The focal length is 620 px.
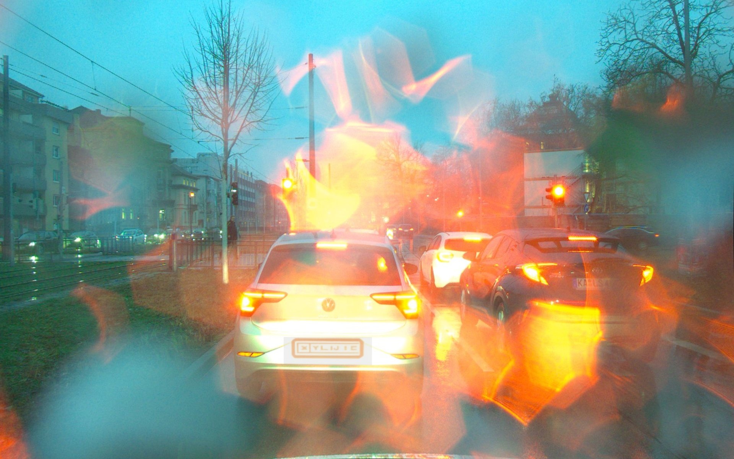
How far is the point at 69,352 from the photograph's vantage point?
22.4ft

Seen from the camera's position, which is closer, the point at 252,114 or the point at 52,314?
the point at 52,314

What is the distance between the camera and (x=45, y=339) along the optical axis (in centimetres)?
794

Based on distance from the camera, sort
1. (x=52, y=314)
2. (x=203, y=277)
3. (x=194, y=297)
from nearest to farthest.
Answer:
(x=52, y=314) < (x=194, y=297) < (x=203, y=277)

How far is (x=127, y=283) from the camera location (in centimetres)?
1583

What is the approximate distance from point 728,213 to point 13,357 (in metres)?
45.2

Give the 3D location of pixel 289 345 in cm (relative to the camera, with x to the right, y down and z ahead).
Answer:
(-69, 94, 507)

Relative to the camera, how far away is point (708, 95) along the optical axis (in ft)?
45.8

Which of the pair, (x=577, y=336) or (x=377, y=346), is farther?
(x=577, y=336)

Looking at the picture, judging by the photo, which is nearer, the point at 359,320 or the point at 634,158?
the point at 359,320

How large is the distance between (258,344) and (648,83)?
1254cm

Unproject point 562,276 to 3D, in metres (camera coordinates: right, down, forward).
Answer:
(2.04, 0.52, 6.66)

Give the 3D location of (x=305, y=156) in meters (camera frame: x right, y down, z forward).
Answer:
(-3.46, -3.39, 31.56)

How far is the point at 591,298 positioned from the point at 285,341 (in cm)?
345

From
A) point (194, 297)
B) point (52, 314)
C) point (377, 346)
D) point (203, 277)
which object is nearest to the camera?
point (377, 346)

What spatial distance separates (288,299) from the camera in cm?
513

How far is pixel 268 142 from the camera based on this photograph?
31.3m

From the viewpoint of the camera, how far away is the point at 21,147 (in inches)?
2680

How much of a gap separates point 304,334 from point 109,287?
11108 millimetres

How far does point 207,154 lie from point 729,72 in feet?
39.0

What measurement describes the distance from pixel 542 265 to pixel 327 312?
9.36 ft

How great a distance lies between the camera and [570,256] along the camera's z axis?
22.1ft

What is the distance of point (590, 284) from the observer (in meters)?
6.61
